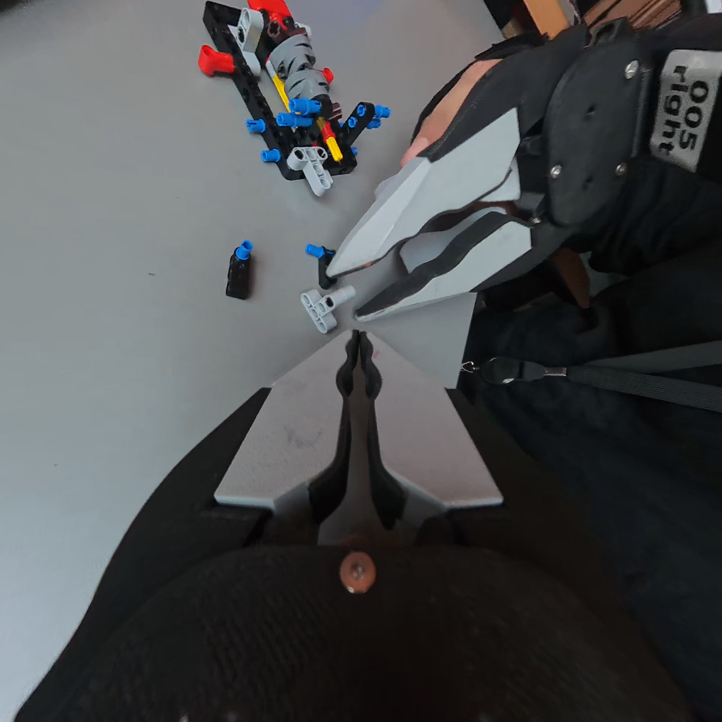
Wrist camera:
Comparing how far pixel column 363, row 136 and pixel column 389, row 518 are from the camera, the nearer is pixel column 389, row 518.
The range from the camera to pixel column 460, row 223 is 18.6cm.
The depth of pixel column 81, row 444 is 10.0cm.
The camera is separated from pixel column 91, row 398 by 10.3cm.
Between pixel column 295, row 286 and pixel column 363, row 136, the distance is 14.1cm.
Measured from the camera, the closer of pixel column 295, row 286 and pixel column 390, row 369 is pixel column 390, row 369.
The actual distance between pixel column 91, row 398 and pixel column 81, row 444 is close to 1.5cm.
